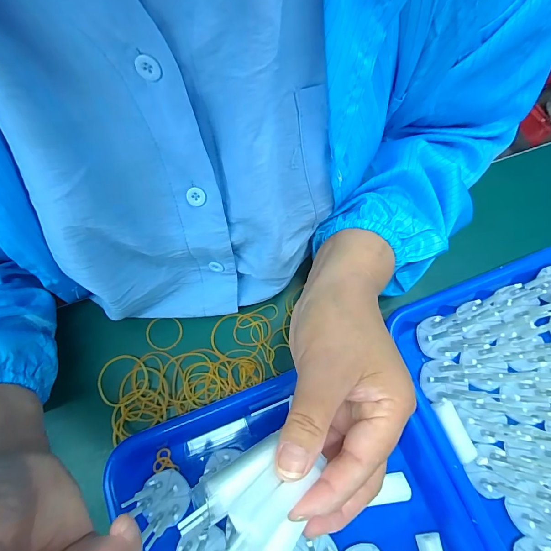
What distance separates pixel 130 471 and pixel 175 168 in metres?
0.238

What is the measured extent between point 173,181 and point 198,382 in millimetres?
179

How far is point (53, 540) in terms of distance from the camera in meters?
0.168

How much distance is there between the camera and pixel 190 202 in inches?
8.77

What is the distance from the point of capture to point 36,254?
0.709 ft

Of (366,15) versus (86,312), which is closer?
(366,15)

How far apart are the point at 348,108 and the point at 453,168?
4.57 inches

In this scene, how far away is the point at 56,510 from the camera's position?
0.178 m

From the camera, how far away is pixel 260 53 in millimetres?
155

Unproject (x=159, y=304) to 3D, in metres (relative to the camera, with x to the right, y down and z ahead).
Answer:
(-0.104, 0.026, 0.301)

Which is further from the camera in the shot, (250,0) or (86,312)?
(86,312)

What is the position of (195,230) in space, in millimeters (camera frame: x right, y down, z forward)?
(-56, -31, 235)

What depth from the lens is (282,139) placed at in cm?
20.4

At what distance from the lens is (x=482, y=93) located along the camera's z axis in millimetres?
248

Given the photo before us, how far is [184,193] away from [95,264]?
0.247 feet

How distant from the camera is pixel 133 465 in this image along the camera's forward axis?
0.268m

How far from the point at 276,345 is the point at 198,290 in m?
0.088

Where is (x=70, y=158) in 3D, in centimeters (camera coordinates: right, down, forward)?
(-10.6, -6.0, 17.2)

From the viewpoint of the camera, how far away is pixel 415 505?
282mm

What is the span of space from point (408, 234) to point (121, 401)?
275mm

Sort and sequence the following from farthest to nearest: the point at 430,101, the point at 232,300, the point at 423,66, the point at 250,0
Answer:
the point at 232,300 > the point at 430,101 > the point at 423,66 > the point at 250,0

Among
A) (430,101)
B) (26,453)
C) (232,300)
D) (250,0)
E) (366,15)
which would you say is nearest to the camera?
(250,0)

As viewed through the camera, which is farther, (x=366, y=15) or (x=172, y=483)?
(x=172, y=483)
